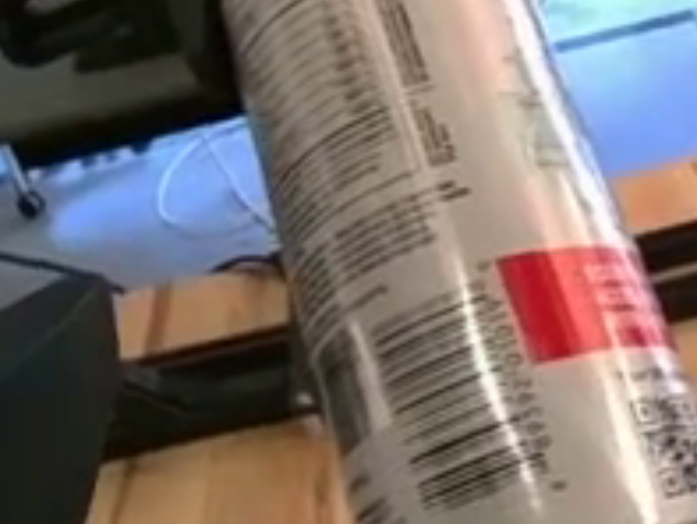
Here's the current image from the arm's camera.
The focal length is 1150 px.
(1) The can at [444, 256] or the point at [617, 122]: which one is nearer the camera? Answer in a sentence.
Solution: In this photo, of the can at [444, 256] and the point at [617, 122], the one closer to the camera is the can at [444, 256].
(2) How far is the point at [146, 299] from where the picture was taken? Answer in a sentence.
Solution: Seen from the camera, the point at [146, 299] lies at a depth of 88.0 cm.
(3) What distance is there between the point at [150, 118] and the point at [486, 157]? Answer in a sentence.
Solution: In the real scene, the point at [150, 118] and the point at [486, 157] are separated by 91.2 cm, point to point.
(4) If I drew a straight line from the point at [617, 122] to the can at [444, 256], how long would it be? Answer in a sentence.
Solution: The 3D distance between the point at [617, 122] and the can at [444, 256] comes to 254.5 cm.
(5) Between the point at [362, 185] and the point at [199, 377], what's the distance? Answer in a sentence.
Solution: The direct distance between the point at [362, 185] and the point at [199, 377] works out to 58.9 cm.
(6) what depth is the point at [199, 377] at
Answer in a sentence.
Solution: The distance between the lens and the point at [199, 377] is 75.6 cm.
